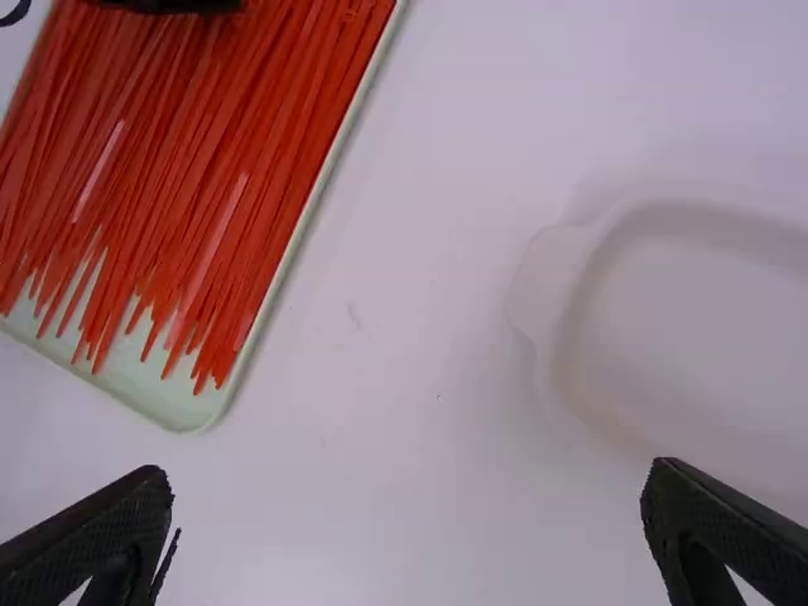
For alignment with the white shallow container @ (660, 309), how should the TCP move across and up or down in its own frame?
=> Right: 0.140 meters, down: 0.047 meters.
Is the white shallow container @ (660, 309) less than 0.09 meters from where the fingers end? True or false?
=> False.
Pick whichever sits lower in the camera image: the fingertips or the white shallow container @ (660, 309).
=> The fingertips.
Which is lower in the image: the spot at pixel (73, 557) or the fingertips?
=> The spot at pixel (73, 557).
